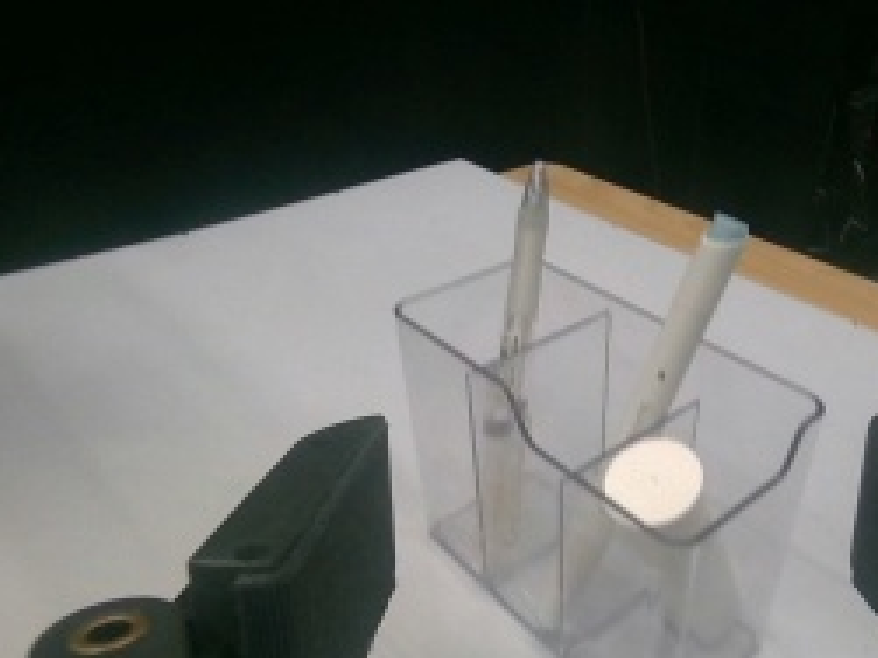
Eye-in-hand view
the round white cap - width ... 2.4 cm
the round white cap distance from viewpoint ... 20.2 cm
